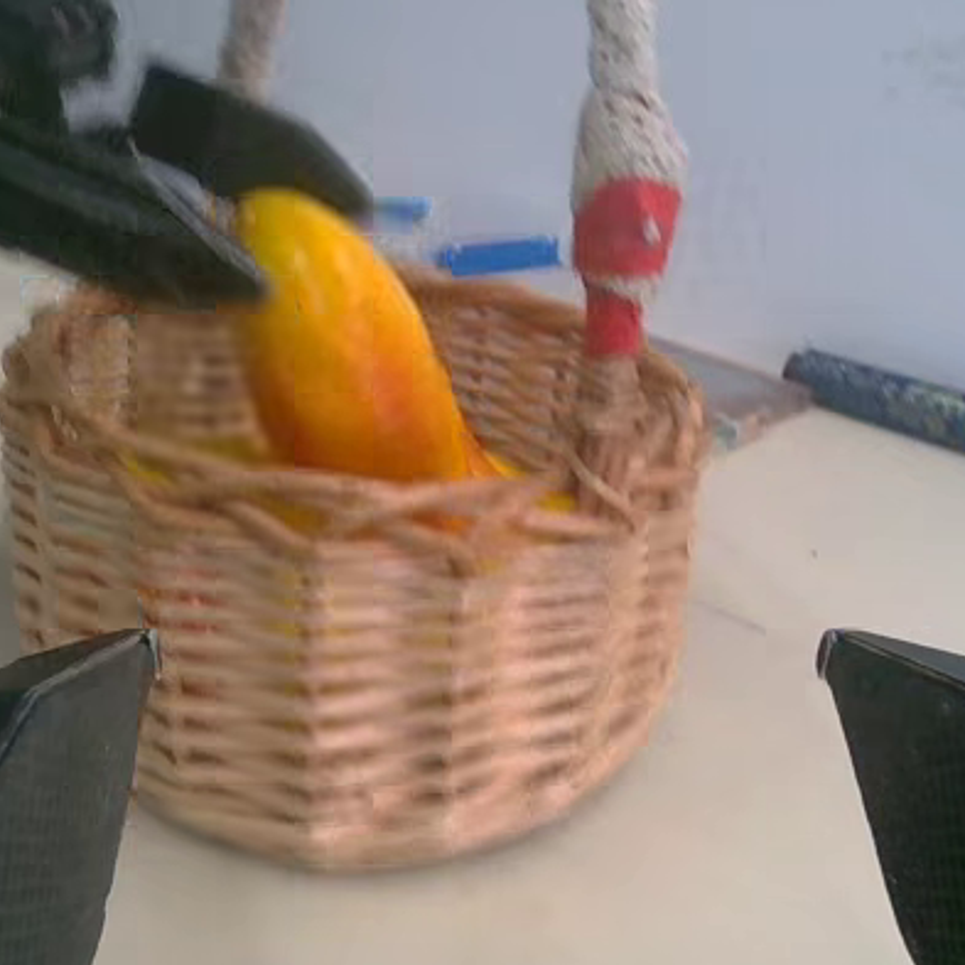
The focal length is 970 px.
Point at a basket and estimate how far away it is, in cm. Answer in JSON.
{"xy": [416, 669], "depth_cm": 21.0}
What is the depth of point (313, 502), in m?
0.189
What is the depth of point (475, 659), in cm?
21.1
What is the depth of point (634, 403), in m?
0.203
